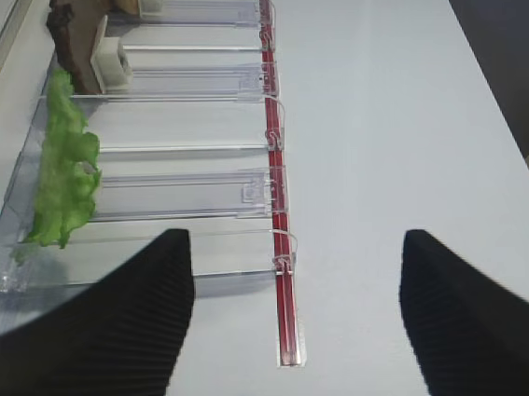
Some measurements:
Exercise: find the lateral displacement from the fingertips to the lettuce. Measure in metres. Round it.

left 0.12

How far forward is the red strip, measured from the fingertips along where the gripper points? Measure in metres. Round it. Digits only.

0.14

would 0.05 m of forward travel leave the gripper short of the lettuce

Yep

